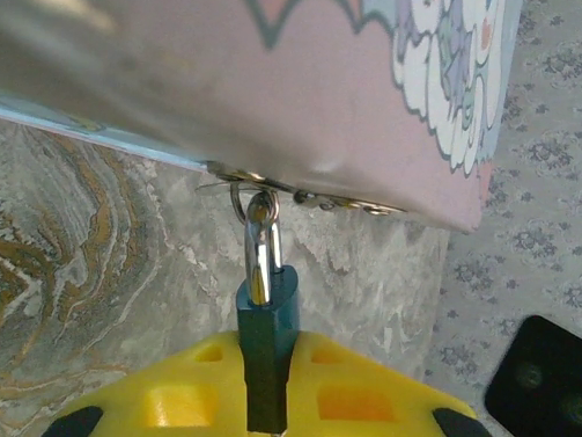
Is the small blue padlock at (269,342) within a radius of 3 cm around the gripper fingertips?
Yes
